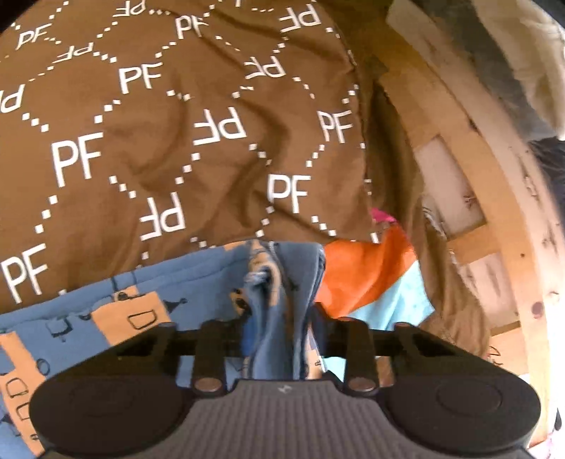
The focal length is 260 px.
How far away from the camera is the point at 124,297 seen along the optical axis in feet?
0.404

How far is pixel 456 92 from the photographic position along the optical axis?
256mm

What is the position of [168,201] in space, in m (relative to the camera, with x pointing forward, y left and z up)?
(0.151, 0.072, 0.025)

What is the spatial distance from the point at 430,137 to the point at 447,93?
0.071 m

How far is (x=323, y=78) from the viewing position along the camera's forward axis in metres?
0.172

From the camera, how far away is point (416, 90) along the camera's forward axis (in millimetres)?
286

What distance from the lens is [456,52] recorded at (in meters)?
0.231

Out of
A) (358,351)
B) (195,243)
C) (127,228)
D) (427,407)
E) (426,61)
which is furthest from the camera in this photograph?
(426,61)

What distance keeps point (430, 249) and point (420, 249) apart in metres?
0.022

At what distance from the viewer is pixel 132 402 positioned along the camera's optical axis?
48mm

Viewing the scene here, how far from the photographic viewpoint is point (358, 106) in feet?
0.593

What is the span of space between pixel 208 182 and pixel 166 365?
0.114m

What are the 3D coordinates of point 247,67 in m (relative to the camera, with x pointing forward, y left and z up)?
(0.155, 0.027, 0.123)

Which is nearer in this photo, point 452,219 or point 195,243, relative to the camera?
point 195,243

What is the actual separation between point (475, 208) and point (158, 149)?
0.375 meters

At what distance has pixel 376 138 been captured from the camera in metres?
0.244

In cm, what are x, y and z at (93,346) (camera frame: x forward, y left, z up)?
(10.6, 10.4, -5.6)

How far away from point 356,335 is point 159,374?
63 millimetres

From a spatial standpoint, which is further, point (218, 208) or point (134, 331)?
point (218, 208)

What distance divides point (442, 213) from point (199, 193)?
0.335 meters

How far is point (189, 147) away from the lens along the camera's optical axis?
140 millimetres

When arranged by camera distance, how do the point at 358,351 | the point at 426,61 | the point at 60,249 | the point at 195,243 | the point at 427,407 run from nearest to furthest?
1. the point at 427,407
2. the point at 358,351
3. the point at 60,249
4. the point at 195,243
5. the point at 426,61

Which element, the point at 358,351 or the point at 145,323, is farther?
the point at 145,323
